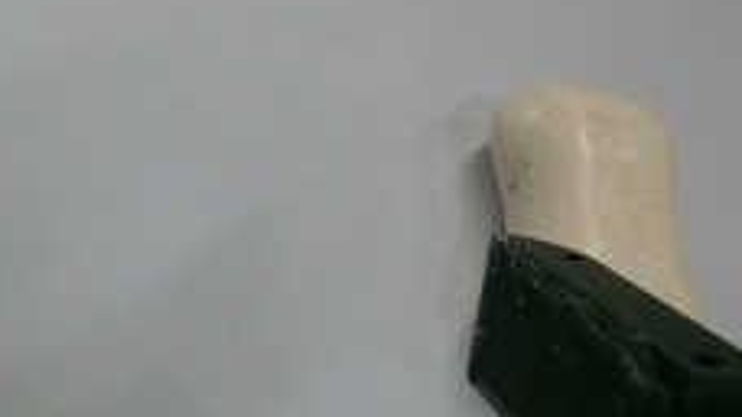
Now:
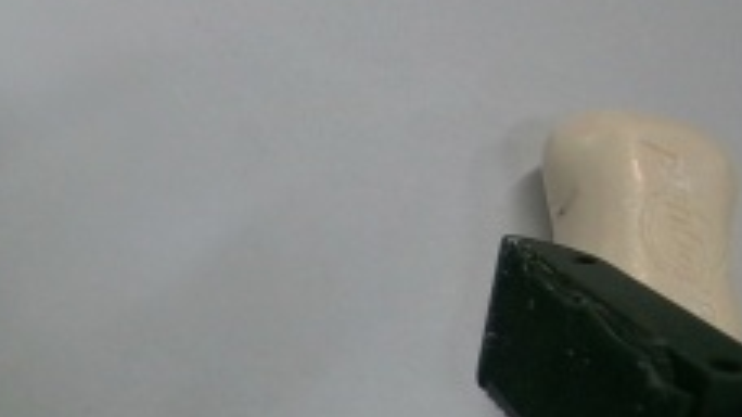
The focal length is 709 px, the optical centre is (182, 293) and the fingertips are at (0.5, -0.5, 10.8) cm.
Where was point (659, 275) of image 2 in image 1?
[613, 244]
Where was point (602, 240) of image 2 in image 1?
[556, 212]
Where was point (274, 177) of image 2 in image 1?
[222, 158]
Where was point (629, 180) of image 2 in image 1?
[578, 152]
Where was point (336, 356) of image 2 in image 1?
[294, 340]
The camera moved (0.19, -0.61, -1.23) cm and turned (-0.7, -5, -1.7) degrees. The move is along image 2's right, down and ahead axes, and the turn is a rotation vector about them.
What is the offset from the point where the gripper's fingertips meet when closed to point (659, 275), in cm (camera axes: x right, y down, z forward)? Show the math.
Same point in image 1: (613, 244)
Lens distortion: small
Without the rotation = (613, 244) rotated by (0.7, 5, 1.7) degrees = (705, 247)
Shift in x = 705 - 659 = 46 px
Pixels from centre = 705 - 182 = 523 px
Depth = (focal length * move right - pixels from centre * move ahead) / shift = (709 * 0.19 - 523 * (-1.23)) / 46 = (134.71 - (-643.29)) / 46 = 778 / 46 = 16.9 cm
Right of the camera = (x - centre x) * depth / focal length = (659 - 182) * 16.9 / 709 = 11.4 cm
Down from the camera = (y - centre y) * depth / focal length = (275 - 293) * 16.9 / 709 = -0.4 cm
Offset = (right, down, depth) - fingertips = (11.4, -0.4, 16.9) - (0.5, -0.5, 10.8) = (10.9, 0.1, 6.1) cm
Would closing now pinch that exact spot? no
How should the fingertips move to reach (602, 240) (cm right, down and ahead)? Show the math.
Same point in image 1: (556, 212)
Lens distortion: small
Without the rotation = (556, 212) rotated by (0.7, 5, 1.7) degrees = (642, 211)
Shift in x = 642 - 602 = 40 px
Pixels from centre = 642 - 182 = 460 px
Depth = (focal length * move right - pixels from centre * move ahead) / shift = (709 * 0.19 - 460 * (-1.23)) / 40 = (134.71 - (-565.8)) / 40 = 700.51 / 40 = 17.5 cm
Right of the camera = (x - centre x) * depth / focal length = (602 - 182) * 17.5 / 709 = 10.4 cm
Down from the camera = (y - centre y) * depth / focal length = (240 - 293) * 17.5 / 709 = -1.3 cm
Offset = (right, down, depth) - fingertips = (10.4, -1.3, 17.5) - (0.5, -0.5, 10.8) = (9.9, -0.8, 6.7) cm
Would closing now pinch that exact spot? no
